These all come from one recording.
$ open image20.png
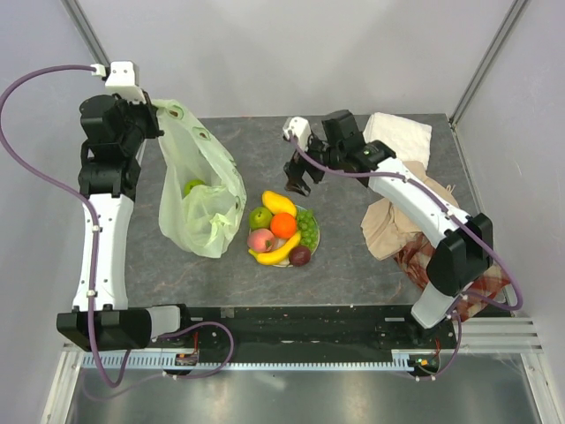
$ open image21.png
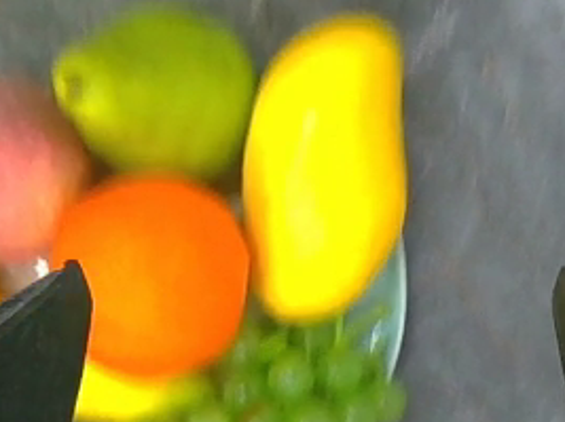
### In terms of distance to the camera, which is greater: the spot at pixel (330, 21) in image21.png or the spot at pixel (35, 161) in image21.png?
The spot at pixel (330, 21) in image21.png is deeper.

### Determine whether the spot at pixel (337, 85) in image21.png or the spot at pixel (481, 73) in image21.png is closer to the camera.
The nearer one is the spot at pixel (337, 85) in image21.png.

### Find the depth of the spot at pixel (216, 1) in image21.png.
Its depth is about 383 mm.

